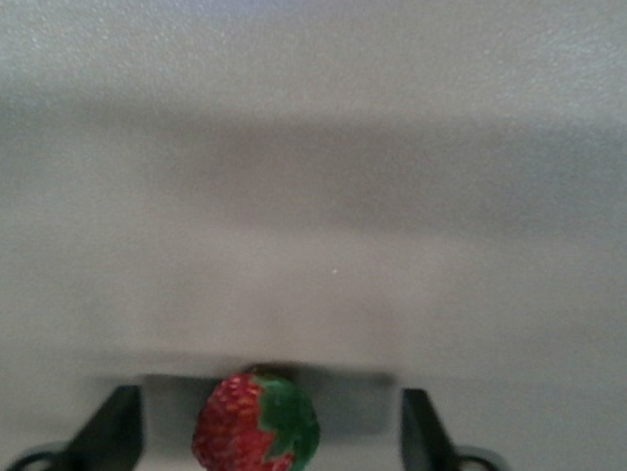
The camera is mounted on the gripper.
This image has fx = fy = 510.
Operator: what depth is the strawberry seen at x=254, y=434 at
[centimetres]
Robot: I'd say 13.5 cm.
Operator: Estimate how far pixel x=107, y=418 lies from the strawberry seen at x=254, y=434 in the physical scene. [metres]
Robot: They're about 0.038 m apart.
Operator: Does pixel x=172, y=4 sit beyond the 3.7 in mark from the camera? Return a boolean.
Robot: true
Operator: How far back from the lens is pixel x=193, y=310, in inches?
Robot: About 5.9 in from the camera.
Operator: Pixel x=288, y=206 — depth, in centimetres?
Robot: Roughly 14.1 cm from the viewpoint.
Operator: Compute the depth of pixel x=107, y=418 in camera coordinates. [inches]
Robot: It's about 5.2 in away.
